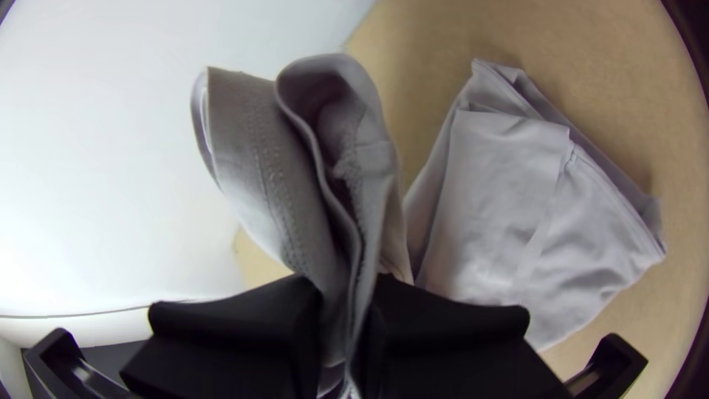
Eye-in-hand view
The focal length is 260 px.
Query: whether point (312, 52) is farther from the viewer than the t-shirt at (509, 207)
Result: Yep.
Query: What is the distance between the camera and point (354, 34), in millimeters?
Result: 264mm.
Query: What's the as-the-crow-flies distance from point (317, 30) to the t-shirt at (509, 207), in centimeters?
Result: 28.4cm.
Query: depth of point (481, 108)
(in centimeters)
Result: 17.3cm.
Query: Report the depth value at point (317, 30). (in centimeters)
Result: 26.2cm.
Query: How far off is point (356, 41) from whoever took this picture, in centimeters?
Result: 26.5cm.
